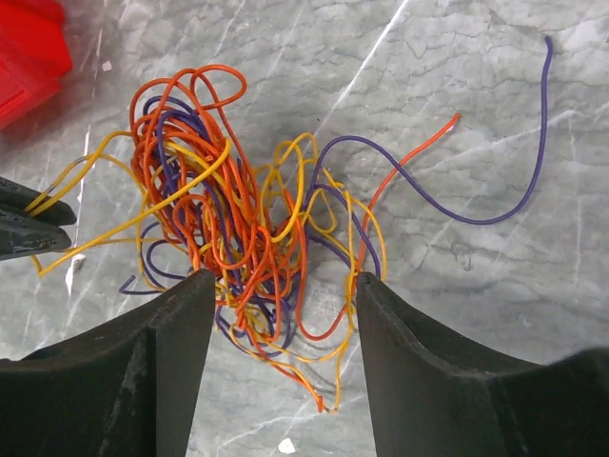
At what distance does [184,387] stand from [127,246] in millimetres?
166

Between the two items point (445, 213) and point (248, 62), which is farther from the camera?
point (248, 62)

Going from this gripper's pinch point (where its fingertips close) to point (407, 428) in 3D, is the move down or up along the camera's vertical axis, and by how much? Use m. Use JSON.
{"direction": "down", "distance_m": 0.020}

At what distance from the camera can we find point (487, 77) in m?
0.173

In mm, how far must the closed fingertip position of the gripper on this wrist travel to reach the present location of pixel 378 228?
64

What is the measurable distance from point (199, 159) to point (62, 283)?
0.602 ft

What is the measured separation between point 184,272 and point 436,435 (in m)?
0.198

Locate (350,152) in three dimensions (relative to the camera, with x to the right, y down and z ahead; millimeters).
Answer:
(22, -36, 197)

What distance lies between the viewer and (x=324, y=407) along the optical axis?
212 mm

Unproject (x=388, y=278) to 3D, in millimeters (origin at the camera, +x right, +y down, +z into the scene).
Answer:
(39, 23, 195)

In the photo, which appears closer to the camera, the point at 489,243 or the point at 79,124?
the point at 489,243

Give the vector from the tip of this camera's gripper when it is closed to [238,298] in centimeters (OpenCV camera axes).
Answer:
(-2.1, 1.3, 3.2)

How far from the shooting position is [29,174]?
28.1cm

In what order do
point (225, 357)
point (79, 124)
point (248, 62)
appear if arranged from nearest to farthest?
point (248, 62) → point (225, 357) → point (79, 124)

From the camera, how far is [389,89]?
0.616 ft

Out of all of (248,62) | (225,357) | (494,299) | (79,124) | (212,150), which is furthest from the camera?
(79,124)

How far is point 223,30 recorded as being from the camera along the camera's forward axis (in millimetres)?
216

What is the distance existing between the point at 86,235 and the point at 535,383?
278 millimetres

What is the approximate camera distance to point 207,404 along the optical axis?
0.240 m

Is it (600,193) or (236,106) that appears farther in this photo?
(236,106)

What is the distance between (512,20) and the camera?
0.167 metres

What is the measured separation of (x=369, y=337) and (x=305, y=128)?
0.119 meters

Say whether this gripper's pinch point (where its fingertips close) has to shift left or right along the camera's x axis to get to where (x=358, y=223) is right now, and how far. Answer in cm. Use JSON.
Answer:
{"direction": "right", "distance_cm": 3.3}

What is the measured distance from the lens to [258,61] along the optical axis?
21.0 cm

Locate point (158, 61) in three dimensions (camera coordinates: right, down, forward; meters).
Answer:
(-0.083, -0.095, 0.233)

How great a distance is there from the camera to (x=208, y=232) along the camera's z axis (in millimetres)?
175

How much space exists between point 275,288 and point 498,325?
0.323 feet
